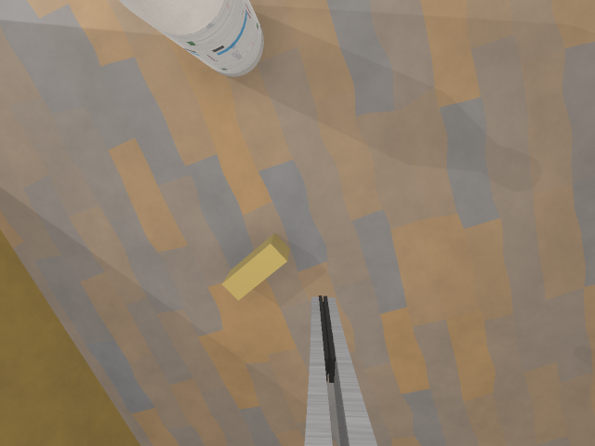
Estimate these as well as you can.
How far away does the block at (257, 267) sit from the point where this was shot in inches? I'd say 13.1 inches.
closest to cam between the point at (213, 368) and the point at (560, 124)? The nearer one is the point at (560, 124).
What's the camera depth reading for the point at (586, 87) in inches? About 11.7 inches from the camera.
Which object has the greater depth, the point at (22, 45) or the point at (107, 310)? That would be the point at (107, 310).
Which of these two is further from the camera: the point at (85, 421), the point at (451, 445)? The point at (85, 421) is farther.
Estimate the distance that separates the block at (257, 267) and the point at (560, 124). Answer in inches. About 14.4 inches apart.
